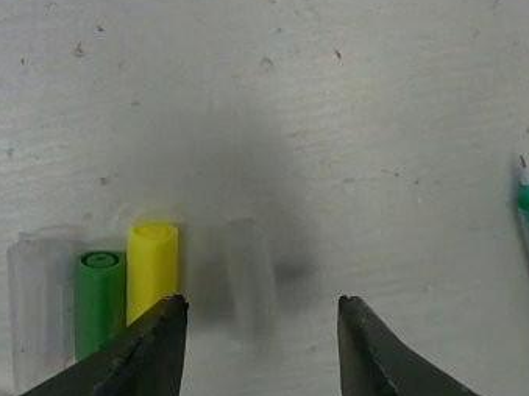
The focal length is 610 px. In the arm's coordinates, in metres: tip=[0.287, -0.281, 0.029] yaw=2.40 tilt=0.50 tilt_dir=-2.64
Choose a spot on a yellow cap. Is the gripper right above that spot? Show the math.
Yellow cap: pixel (152, 270)
Going straight down, the gripper lands at: (261, 276)
Offset right in the image ≈ -0.028 m
Offset up in the image ≈ 0.007 m
Image right, in the arm's axes = (cos(yaw), sin(yaw)) = (cos(2.40), sin(2.40)) = (-0.737, 0.675)
Image up, in the arm's axes = (-sin(yaw), cos(yaw)) = (-0.675, -0.737)
Move = offset right × image right + offset up × image up = -0.028 × (-0.737, 0.675) + 0.007 × (-0.675, -0.737) = (0.016, -0.024) m
Target = tip + move = (0.287, -0.281) + (0.016, -0.024) = (0.303, -0.305) m
Length of the move = √(0.016² + (-0.024)²) = 0.029 m
Lined up (within 0.02 m)? 0.029 ≥ 0.02, so no
